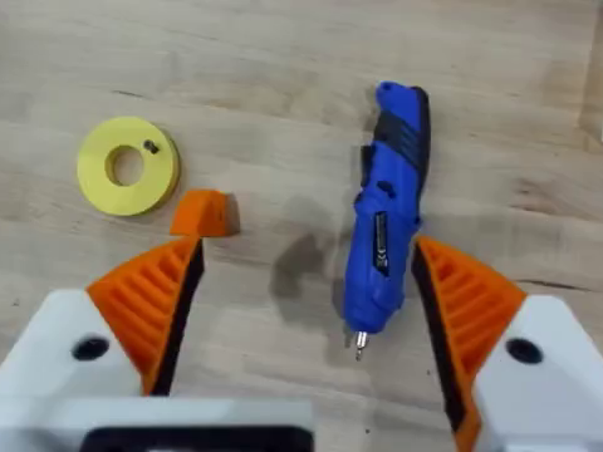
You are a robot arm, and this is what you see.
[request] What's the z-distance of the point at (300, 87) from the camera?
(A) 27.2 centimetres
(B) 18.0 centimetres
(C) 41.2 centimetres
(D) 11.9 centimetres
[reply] (C) 41.2 centimetres
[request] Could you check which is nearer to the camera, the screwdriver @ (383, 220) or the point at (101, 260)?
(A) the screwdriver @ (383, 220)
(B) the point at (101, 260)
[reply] (A) the screwdriver @ (383, 220)
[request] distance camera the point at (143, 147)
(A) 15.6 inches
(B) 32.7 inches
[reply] (A) 15.6 inches
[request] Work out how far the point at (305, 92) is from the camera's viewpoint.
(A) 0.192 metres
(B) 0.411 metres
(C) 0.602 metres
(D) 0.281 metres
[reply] (B) 0.411 metres
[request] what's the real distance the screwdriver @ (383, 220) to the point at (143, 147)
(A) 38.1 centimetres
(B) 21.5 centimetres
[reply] (B) 21.5 centimetres
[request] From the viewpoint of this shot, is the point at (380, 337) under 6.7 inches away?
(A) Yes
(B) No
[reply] (B) No
